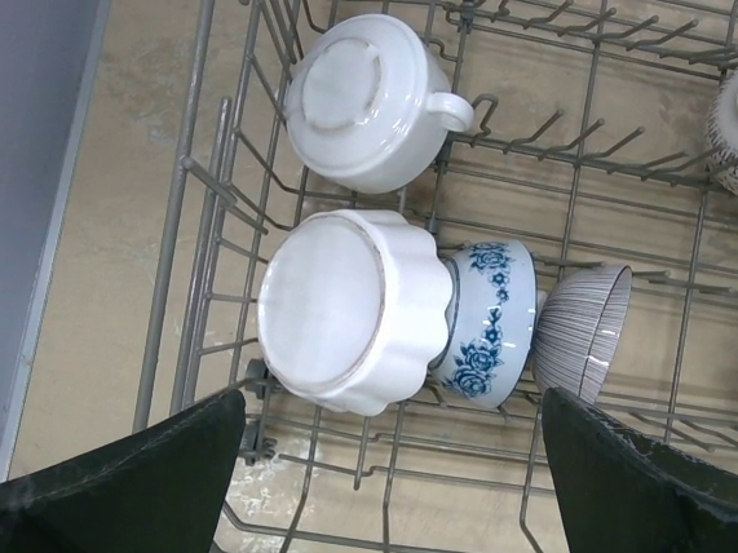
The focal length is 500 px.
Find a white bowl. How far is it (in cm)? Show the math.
Pixel: (354, 296)
Edges: (344, 409), (361, 211)
Apparent span = √((361 - 344)² + (409 - 211)²) = 199 px
Real span ≈ 12.1 cm
Distance = focal length × real span / apparent span = 500 × 12.1 / 199 = 30.4 cm
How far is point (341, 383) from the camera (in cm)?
29.0
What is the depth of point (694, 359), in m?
0.44
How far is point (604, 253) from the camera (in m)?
0.44
